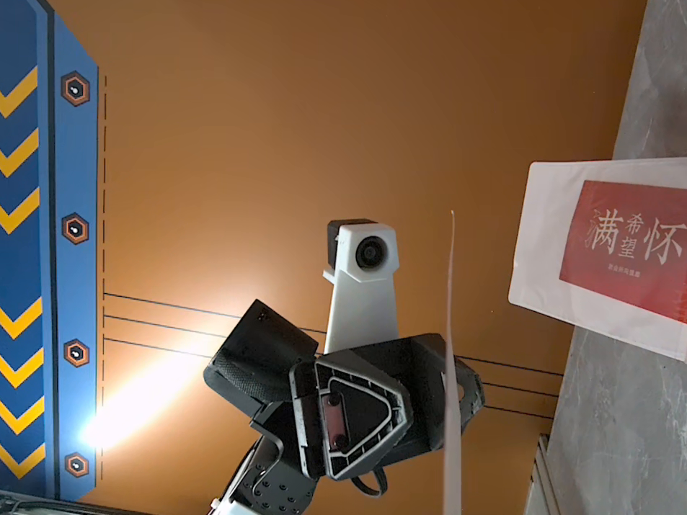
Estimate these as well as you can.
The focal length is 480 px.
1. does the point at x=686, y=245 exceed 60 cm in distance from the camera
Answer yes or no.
No
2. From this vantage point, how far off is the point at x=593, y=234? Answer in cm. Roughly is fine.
41 cm
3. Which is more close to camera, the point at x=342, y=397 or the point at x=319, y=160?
The point at x=342, y=397
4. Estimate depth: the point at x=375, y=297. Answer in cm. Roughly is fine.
32 cm
